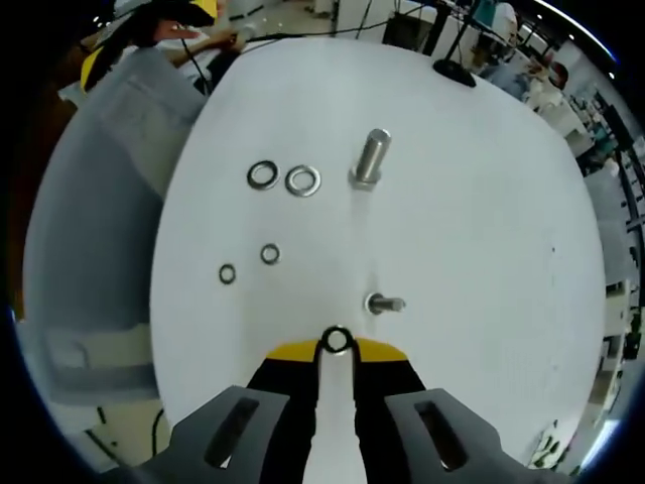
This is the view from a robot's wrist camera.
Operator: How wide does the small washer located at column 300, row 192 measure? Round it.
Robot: 0.03 meters wide.
